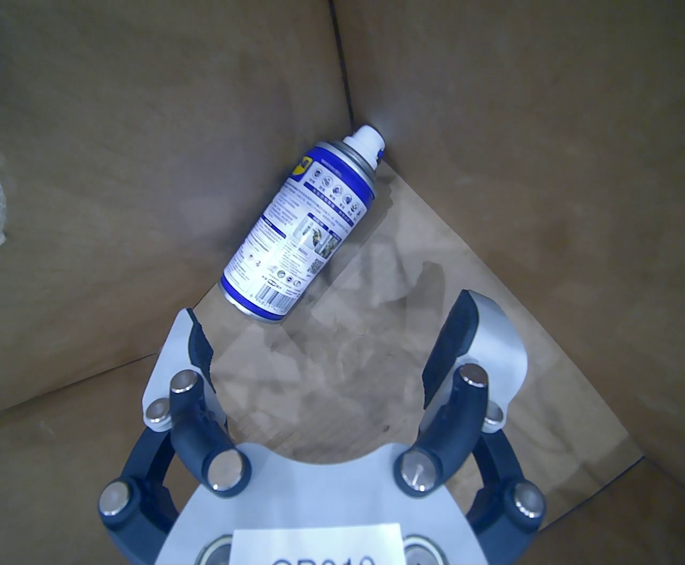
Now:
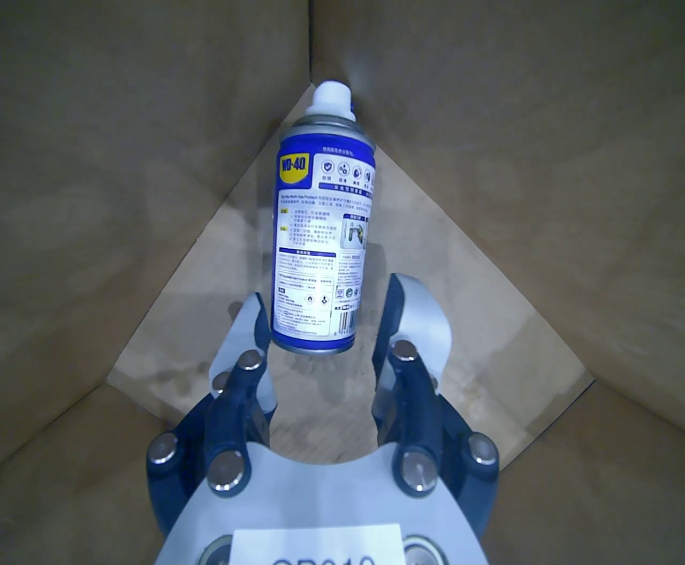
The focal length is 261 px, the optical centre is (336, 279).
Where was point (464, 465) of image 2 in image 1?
on the gripper
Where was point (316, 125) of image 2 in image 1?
moved
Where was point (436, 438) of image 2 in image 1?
on the gripper
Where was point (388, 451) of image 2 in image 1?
on the gripper
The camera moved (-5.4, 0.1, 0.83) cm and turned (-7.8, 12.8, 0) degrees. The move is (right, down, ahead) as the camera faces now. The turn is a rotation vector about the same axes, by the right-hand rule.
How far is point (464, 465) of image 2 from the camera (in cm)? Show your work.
In image 1: it moves with the camera, so can't triangulate
Depth by eye ≈ 6.3 cm
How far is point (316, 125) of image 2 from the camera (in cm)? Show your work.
In image 1: it moved, so can't triangulate
Depth by eye ≈ 10.6 cm
